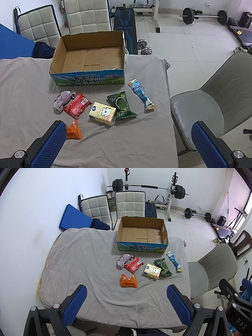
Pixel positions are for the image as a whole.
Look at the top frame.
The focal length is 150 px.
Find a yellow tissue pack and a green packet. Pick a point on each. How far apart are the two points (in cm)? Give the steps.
Yellow tissue pack: at (103, 114), depth ≈ 55.7 cm
Green packet: at (121, 105), depth ≈ 59.1 cm
Gap in the image plane ≈ 7.7 cm
Depth gap = 59.1 - 55.7 = 3.4 cm
Distance = √(gap in the image plane² + depth gap²) = √(7.7² + 3.4²) = 8.4 cm
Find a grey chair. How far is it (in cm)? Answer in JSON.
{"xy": [222, 101], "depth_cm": 87.8}
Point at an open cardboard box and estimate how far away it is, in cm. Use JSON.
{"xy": [89, 60], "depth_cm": 76.2}
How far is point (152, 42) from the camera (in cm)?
194.1
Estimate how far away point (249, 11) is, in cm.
210.8
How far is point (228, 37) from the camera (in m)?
2.12
